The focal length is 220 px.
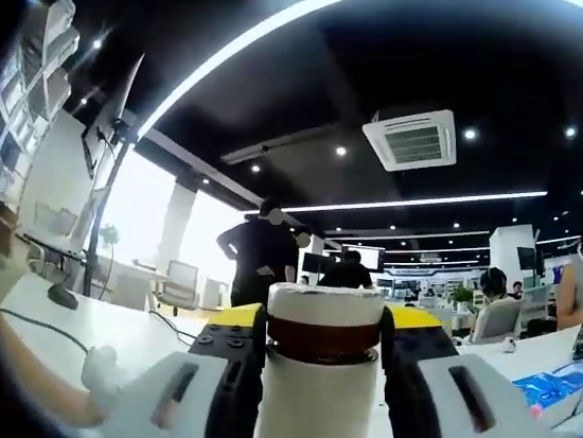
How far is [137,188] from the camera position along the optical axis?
146.23 inches

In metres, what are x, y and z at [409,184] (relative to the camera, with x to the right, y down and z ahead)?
(2.038, -0.599, 3.463)

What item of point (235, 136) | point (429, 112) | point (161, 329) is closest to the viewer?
point (161, 329)

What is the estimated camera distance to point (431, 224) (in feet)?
15.898

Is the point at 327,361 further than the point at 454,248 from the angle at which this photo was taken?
No

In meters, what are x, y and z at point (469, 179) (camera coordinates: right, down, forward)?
(2.946, -0.633, 2.840)

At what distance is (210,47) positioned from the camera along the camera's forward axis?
1.754 m

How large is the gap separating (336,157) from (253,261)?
2246 millimetres

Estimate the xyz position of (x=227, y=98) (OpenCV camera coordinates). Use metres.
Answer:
(-0.883, -1.550, 2.539)

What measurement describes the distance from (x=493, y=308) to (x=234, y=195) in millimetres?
5474

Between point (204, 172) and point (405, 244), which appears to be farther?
point (405, 244)

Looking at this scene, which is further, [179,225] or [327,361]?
[179,225]

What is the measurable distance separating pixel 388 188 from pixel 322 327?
13.533ft

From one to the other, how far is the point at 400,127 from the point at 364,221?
364.7 cm

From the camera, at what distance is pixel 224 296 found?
4528 millimetres

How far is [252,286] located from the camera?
1.705 meters

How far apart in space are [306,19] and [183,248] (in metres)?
4.713

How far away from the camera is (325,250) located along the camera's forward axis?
670.8cm

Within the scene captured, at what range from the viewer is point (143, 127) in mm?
2618

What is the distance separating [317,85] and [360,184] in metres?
2.144

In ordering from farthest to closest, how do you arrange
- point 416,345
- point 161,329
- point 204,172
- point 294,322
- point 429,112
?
1. point 204,172
2. point 429,112
3. point 161,329
4. point 294,322
5. point 416,345

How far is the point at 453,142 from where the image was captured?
76.31 inches

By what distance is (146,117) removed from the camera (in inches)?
113.40
